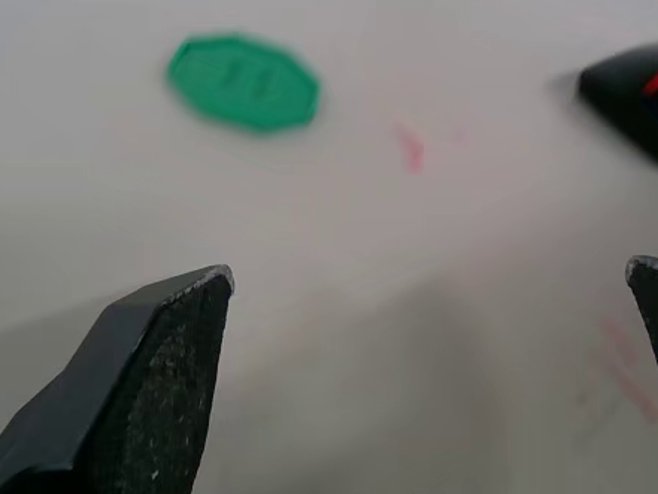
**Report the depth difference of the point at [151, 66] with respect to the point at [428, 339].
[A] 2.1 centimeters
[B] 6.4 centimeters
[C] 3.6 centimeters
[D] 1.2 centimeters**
C

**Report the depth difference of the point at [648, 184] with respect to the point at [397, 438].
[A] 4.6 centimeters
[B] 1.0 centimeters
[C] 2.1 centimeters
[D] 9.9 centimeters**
D

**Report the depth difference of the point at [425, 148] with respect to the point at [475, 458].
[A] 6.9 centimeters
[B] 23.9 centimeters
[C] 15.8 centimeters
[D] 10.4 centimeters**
A

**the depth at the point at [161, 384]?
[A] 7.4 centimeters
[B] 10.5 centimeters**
A

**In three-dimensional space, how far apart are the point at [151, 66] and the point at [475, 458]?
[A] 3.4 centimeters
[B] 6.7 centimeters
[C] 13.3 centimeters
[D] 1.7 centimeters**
C

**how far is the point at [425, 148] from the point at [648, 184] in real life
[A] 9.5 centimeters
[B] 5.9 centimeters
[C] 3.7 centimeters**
A

